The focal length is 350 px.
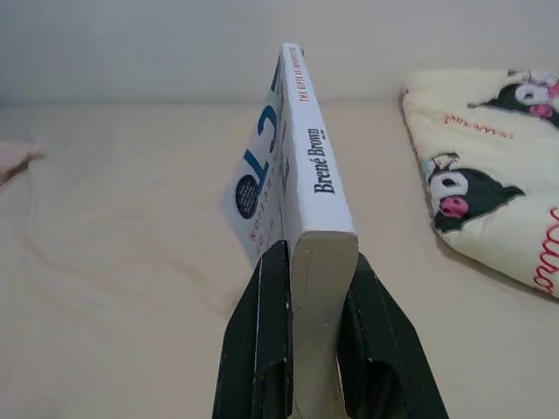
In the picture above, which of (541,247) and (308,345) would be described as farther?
(541,247)

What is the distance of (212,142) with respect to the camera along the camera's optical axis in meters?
0.842

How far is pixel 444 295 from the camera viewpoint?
47.8 centimetres

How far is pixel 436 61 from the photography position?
2.955 ft

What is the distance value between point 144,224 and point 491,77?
33.81 inches

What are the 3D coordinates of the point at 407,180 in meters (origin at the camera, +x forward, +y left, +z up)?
(0.683, -0.246, 0.045)

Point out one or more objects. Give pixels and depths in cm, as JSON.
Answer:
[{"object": "white book", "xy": [300, 178], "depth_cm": 8.6}]

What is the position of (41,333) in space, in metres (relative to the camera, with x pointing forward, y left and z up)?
(0.478, 0.322, -0.175)

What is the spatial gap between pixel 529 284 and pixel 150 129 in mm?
848

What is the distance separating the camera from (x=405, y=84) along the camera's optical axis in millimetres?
925

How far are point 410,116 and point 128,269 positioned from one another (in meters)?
0.679

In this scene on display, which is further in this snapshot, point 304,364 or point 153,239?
point 153,239

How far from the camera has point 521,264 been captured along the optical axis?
45.2cm

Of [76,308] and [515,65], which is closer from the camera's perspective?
[76,308]

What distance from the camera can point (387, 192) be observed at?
65.7 cm

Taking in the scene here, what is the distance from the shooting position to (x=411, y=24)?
85.8cm

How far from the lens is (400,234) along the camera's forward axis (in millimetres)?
570

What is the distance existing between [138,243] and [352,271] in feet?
1.905
